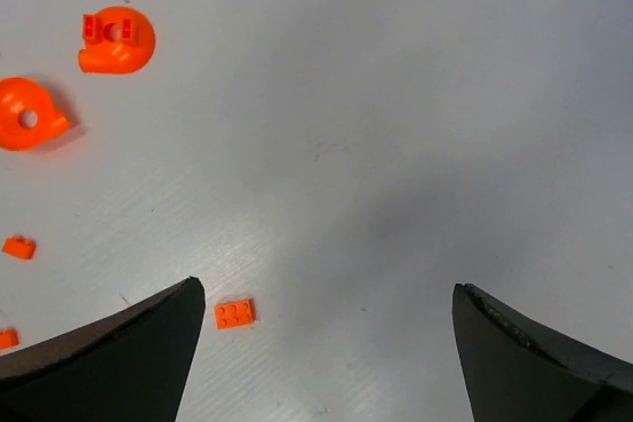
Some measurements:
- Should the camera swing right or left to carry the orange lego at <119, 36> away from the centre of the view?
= right
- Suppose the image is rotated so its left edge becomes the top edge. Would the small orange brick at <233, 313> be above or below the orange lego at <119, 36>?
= below
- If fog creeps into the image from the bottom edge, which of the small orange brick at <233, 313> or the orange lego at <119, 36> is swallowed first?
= the small orange brick
